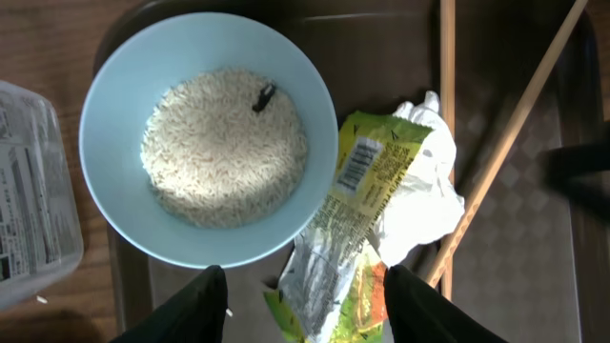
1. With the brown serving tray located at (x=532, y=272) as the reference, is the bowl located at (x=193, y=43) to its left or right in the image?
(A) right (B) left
B
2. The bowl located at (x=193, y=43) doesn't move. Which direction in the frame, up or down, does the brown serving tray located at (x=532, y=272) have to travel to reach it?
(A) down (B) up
B
